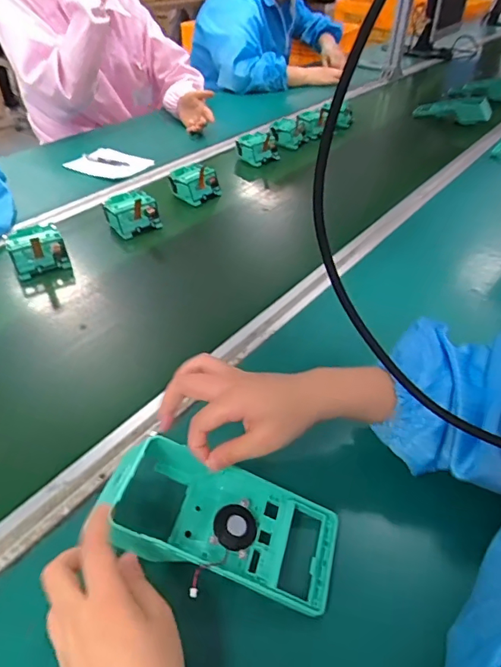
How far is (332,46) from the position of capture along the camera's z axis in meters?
1.473

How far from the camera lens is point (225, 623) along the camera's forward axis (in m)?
0.324

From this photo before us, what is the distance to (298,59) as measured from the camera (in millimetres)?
1597

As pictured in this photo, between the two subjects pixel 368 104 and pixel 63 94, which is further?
pixel 368 104

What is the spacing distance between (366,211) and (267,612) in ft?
3.662

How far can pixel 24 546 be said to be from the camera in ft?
1.215

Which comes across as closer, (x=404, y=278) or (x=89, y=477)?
(x=89, y=477)

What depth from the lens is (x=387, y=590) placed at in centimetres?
34.7

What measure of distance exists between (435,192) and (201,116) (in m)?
0.552

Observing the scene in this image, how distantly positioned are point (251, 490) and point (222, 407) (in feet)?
0.280

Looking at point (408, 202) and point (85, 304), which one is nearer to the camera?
point (85, 304)

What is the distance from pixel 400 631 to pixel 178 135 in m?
1.060

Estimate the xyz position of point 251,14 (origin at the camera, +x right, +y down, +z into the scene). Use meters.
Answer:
(0.003, -0.907, 1.306)

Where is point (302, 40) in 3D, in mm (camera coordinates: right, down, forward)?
(173, -979, 1535)

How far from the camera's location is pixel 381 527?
14.79 inches

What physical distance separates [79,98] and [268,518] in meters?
0.961

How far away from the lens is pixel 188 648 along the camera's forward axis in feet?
1.011

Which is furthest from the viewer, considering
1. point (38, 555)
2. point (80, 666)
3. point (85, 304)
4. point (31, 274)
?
point (85, 304)

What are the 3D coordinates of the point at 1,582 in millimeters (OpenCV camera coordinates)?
(-190, 190, 349)

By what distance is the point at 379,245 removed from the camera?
725 mm

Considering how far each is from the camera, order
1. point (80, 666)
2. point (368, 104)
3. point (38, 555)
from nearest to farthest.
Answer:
point (80, 666) < point (38, 555) < point (368, 104)

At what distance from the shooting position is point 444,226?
2.584 ft

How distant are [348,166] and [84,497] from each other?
1.021 m
